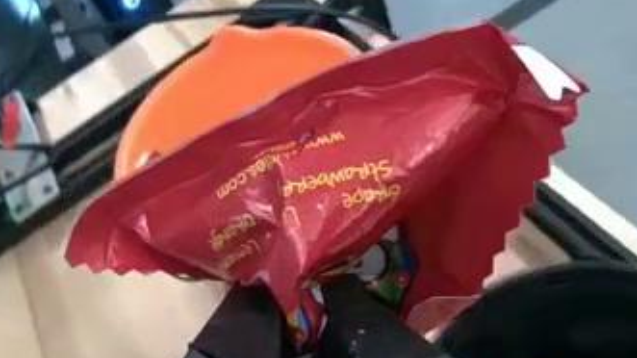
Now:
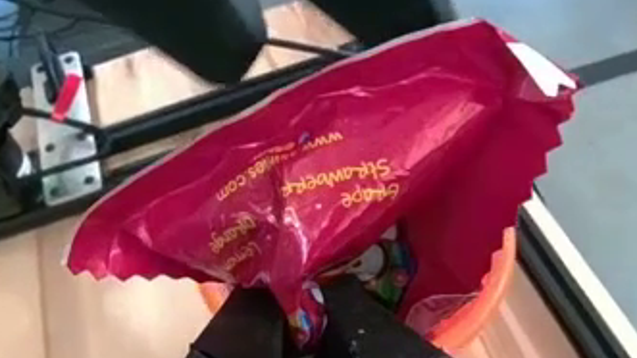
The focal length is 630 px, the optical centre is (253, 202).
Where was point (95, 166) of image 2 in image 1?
[50, 175]
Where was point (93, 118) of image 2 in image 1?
[42, 139]
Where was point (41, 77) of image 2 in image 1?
out of view
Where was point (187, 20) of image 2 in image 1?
moved
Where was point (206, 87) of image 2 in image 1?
[138, 85]
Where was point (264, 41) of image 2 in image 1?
moved
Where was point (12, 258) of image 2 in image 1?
out of view
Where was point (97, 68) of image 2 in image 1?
[40, 101]
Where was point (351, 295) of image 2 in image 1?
on the gripper
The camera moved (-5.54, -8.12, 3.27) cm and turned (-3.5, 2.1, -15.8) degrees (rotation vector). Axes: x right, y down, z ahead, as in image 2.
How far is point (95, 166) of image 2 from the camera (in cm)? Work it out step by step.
In image 1: (50, 175)
Lens distortion: small
Corrected for the turn = (50, 175) rotated by (3.5, -2.1, 15.8) degrees = (44, 78)
Parallax in y = 78 - 166 = -88 px
Pixels from centre = 78 - 202 = -124 px
Depth = (focal length * move down - pixels from centre * move ahead) / parallax = (630 * (-8.12) - (-124) * 3.27) / (-88) = (-5115.6 - (-405.48)) / (-88) = -4710.12 / (-88) = 53.5 cm
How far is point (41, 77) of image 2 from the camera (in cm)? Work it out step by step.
In image 1: out of view, so can't triangulate
Depth ≈ 62.4 cm
